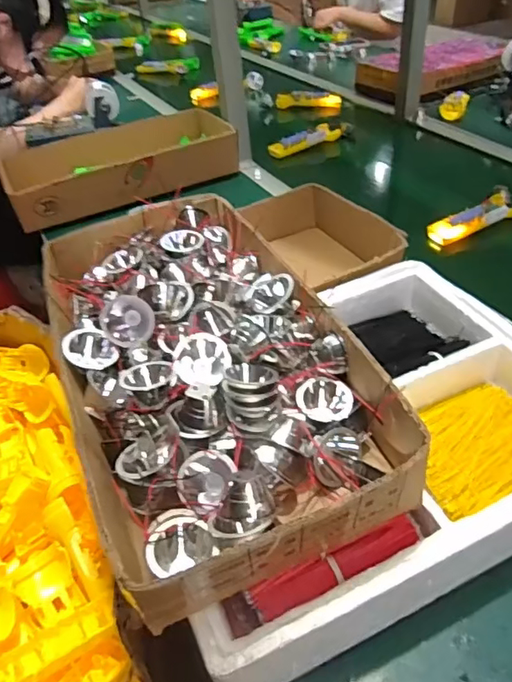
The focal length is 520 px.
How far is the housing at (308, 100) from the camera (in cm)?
135.0
